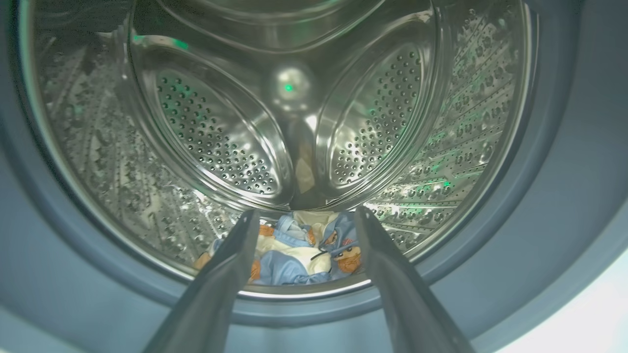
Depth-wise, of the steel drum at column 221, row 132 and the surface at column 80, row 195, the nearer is the surface at column 80, row 195.
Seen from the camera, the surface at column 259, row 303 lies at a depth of 21.3 centimetres.
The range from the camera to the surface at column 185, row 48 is 35.1 centimetres.
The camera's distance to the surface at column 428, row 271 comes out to 19.2 centimetres.
